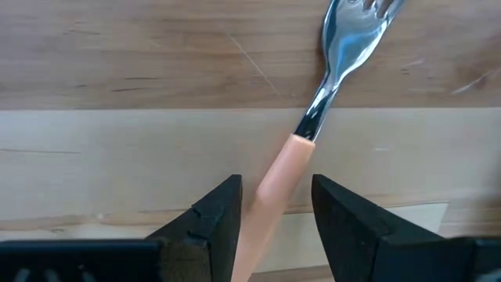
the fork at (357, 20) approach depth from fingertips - 0.3 in
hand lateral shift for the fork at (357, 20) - Right 1.1 in
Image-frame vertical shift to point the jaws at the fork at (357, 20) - Up
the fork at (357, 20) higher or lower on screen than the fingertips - Higher
